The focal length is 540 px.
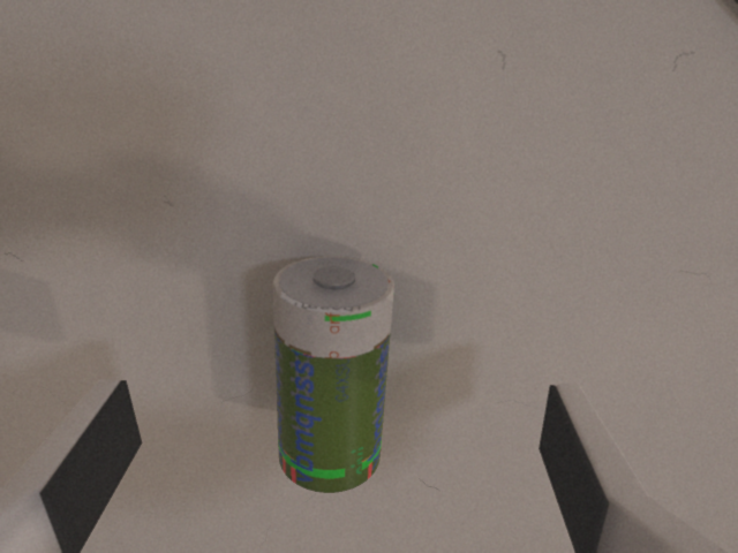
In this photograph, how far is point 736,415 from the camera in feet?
0.478

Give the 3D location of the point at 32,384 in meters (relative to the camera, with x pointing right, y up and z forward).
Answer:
(-0.092, -0.030, 0.148)

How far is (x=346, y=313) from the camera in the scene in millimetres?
105

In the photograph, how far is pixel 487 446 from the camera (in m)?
0.153

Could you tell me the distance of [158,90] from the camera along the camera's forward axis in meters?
0.112

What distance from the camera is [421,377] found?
14.3cm

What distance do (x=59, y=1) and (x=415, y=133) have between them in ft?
0.245

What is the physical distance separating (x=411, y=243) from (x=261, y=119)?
43 millimetres

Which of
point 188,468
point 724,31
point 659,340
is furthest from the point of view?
point 188,468

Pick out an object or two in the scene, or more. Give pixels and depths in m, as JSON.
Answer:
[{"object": "battery", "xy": [331, 370], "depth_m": 0.111}]

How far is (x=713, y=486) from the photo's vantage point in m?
0.158

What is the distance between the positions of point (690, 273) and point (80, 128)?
0.466ft

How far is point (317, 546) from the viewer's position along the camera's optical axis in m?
0.174

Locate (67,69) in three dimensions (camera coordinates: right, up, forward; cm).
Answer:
(-6.2, 4.3, 11.1)

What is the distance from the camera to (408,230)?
125 millimetres

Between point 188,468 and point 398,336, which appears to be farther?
point 188,468

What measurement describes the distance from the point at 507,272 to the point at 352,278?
0.039 metres
